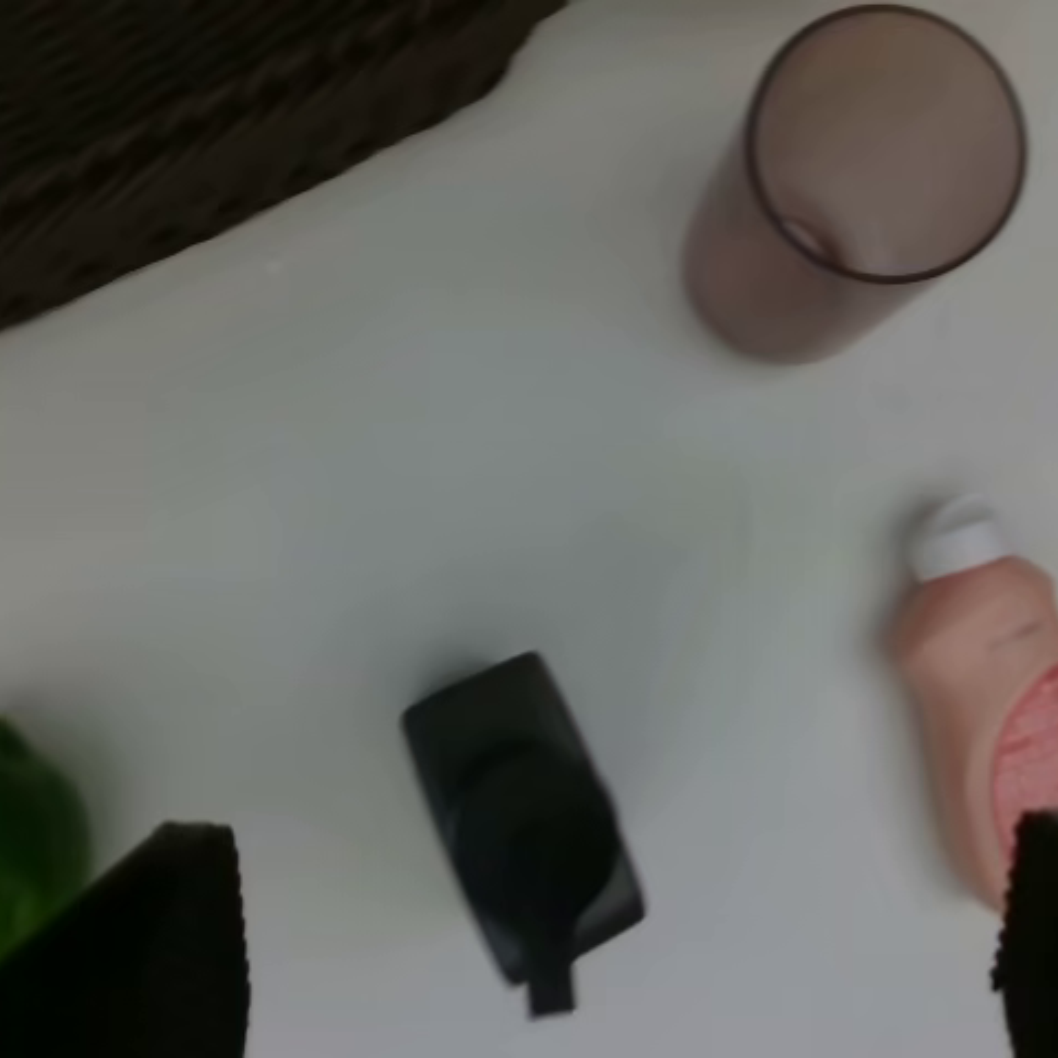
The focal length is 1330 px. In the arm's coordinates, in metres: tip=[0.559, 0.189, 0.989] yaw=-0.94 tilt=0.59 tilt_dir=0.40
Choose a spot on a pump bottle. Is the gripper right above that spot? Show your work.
Pump bottle: pixel (523, 827)
Where the gripper would land: (503, 818)
Error right in the image ≈ 0.004 m
Error up in the image ≈ -0.002 m
Image right, in the arm's axes = (cos(yaw), sin(yaw)) = (cos(-0.94), sin(-0.94)) = (0.590, -0.808)
Image up, in the arm's axes = (-sin(yaw), cos(yaw)) = (0.808, 0.590)
Move = error right × image right + error up × image up = 0.004 × (0.590, -0.808) + (-0.002) × (0.808, 0.590) = (0.001, -0.004) m
New position = tip + move = (0.559, 0.189) + (0.001, -0.004) = (0.560, 0.185) m
Length of the move = √(0.001² + (-0.004)²) = 0.004 m
Lined up (within 0.02 m)? 0.004 < 0.02, so yes
